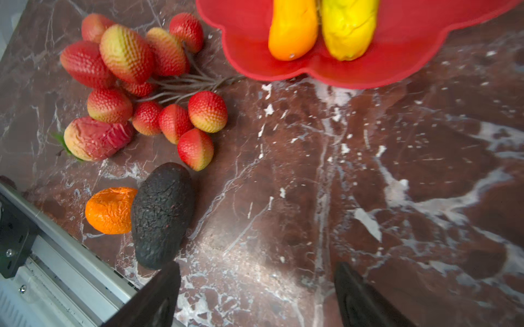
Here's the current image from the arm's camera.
1. Report the distance the dark avocado near (162, 208) lies ahead of the fingertips along the gripper's heading. (Unit: centimetres)
6.6 cm
2. Is the robot's tool lined up with the dark avocado near (162, 208), allowing 3.4 cm of error?
no
3. How close are the fingertips to the fruit bowl near (415, 25), distance-wise (centimetres)?
21.4 cm
4. Given the gripper's current pointing direction, how far ahead of the fingertips is the marble near (379, 178) (centimetres)?
7.1 cm
5. Lining up with the marble near (379, 178) — what's the left/right and up/down move for the gripper (centimetres)?
right 10.7 cm; up 0.7 cm
